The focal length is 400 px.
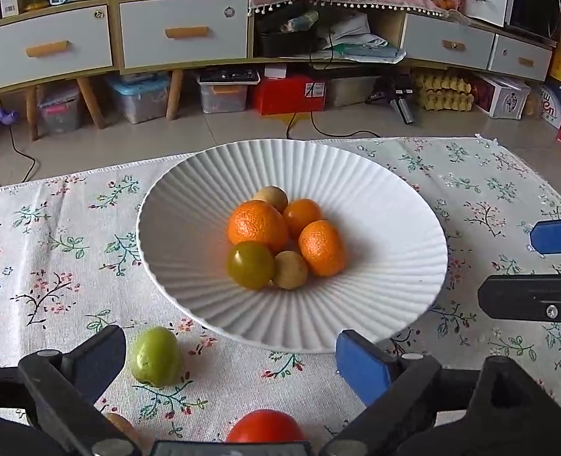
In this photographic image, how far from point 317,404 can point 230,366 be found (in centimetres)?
5.5

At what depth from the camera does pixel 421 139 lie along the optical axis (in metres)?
0.469

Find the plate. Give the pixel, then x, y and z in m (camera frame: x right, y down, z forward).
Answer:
(189, 282), at (-0.052, 0.031, 0.223)

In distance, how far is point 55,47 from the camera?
33.66 inches

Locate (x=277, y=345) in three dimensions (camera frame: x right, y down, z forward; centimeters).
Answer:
(-0.1, 5.6, 18.5)

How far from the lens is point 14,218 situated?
29.5 centimetres

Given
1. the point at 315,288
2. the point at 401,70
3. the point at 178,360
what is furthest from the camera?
the point at 401,70

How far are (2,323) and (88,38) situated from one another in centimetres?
94.1

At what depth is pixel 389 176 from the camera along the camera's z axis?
316 mm

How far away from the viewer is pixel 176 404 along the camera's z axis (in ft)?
0.651

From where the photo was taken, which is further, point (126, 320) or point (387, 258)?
point (387, 258)

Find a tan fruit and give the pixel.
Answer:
(124,426)

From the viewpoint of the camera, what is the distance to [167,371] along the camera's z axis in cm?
19.8

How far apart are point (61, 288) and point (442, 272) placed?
10.08 inches

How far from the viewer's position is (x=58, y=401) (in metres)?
0.067

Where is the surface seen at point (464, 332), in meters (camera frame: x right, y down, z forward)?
(0.132, 0.072, 0.255)

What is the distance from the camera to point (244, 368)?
0.221 metres

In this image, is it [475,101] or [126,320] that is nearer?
[126,320]

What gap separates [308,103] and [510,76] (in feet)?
3.369
